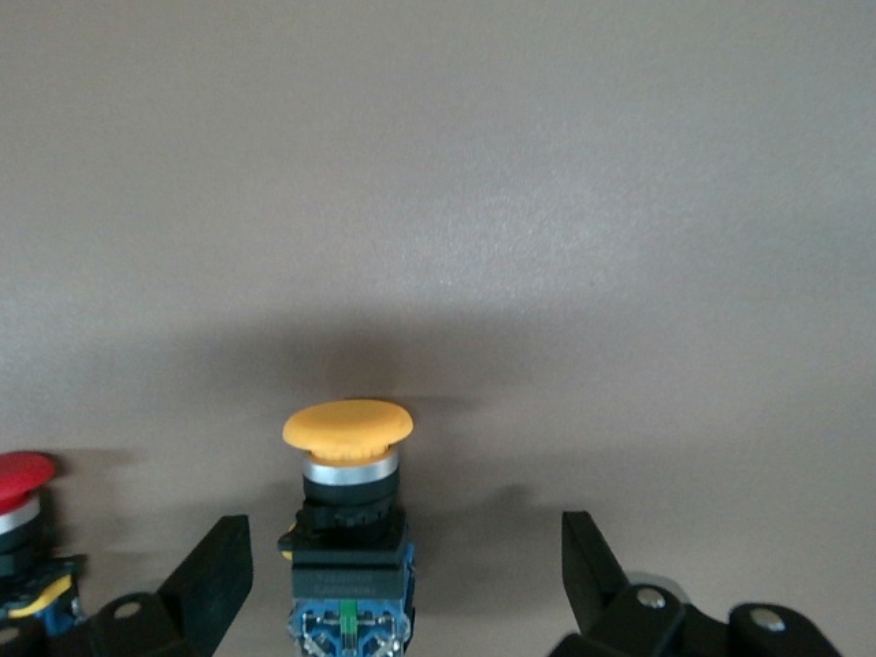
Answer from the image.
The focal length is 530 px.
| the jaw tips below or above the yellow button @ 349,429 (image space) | Below. |
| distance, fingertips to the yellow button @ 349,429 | 35 mm. |
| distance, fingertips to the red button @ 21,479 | 121 mm. |
